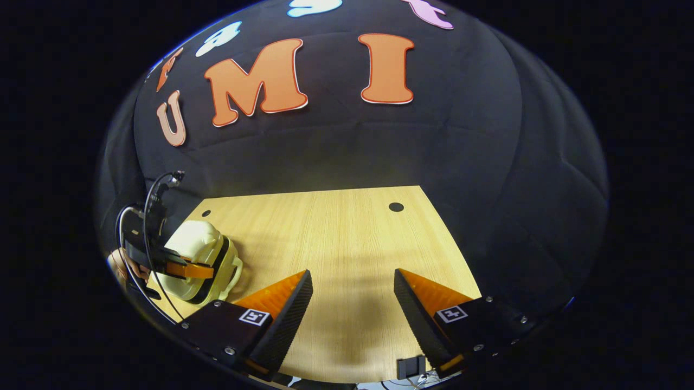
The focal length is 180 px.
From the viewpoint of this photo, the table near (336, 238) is 0.513 metres away.
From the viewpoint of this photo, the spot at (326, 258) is 0.454 metres away.
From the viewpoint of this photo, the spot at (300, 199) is 0.700 metres away.
